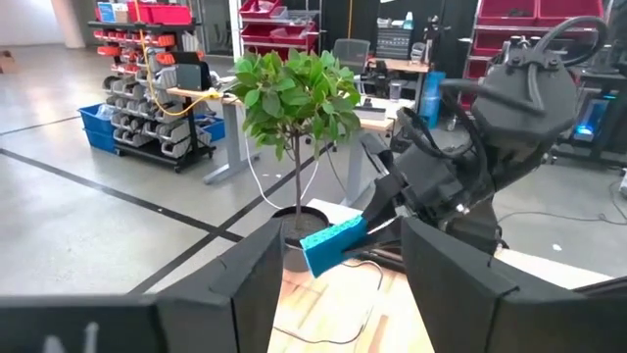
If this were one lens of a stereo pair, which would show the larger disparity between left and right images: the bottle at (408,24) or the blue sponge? The blue sponge
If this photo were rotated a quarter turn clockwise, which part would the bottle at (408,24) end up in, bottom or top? Bottom
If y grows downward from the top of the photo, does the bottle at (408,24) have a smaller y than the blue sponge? Yes
